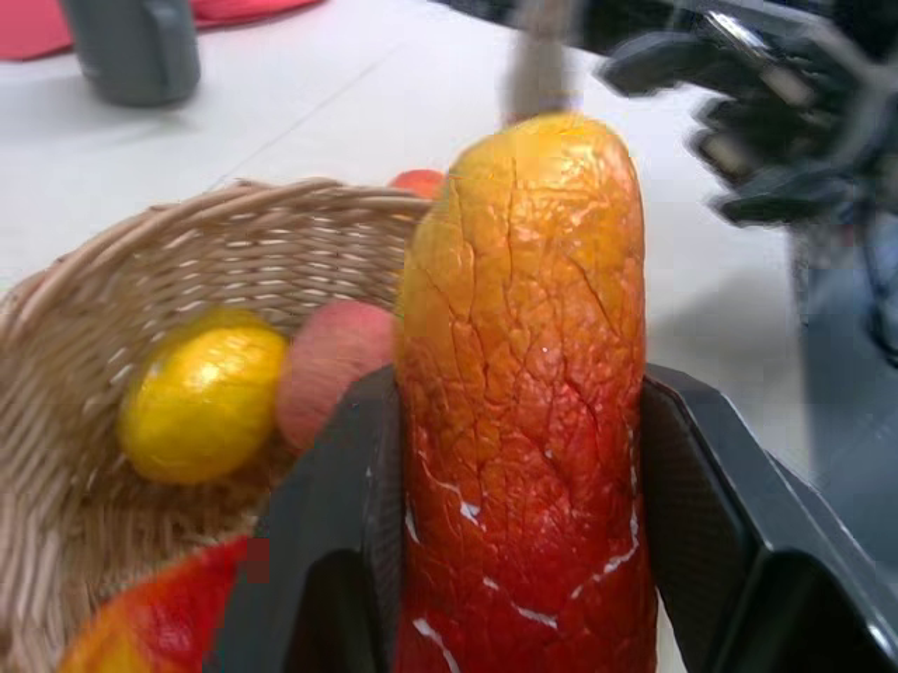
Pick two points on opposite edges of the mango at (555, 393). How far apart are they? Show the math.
Real size ~ 3.5 cm
Opposite edges: (401, 393), (640, 393)
Size in the image = 640 - 401 = 239 px
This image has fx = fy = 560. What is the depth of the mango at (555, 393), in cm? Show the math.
Depth = focal length * real size / size in the image = 560 * 3.5 / 239 = 8.2 cm
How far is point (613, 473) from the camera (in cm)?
7.7
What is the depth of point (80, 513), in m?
0.194
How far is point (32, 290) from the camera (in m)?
0.167
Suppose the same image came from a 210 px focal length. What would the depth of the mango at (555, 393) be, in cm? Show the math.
Depth = focal length * real size / size in the image = 210 * 3.5 / 239 = 3.1 cm
